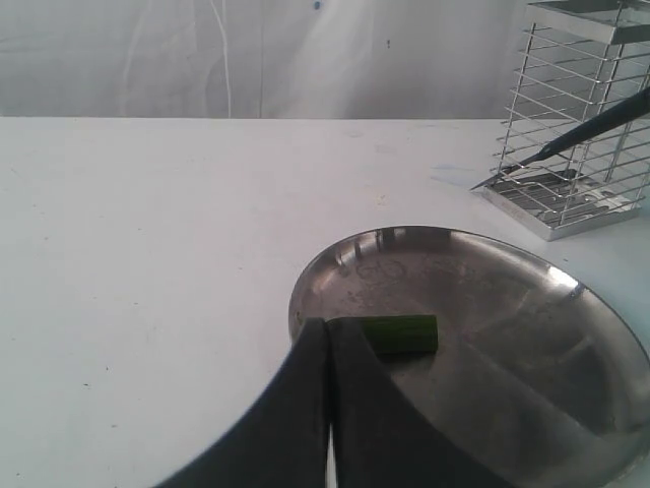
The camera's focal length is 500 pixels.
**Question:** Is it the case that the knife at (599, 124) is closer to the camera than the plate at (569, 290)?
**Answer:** No

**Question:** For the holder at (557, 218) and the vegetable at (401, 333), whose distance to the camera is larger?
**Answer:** The holder

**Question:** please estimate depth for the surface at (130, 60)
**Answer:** 0.652 m

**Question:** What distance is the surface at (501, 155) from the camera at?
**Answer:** 0.692 m

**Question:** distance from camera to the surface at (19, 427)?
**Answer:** 0.274 m

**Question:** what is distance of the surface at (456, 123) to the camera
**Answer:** 0.831 m

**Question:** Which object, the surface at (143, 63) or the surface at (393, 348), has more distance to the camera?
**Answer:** The surface at (143, 63)

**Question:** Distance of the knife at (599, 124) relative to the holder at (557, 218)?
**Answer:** 0.110 m

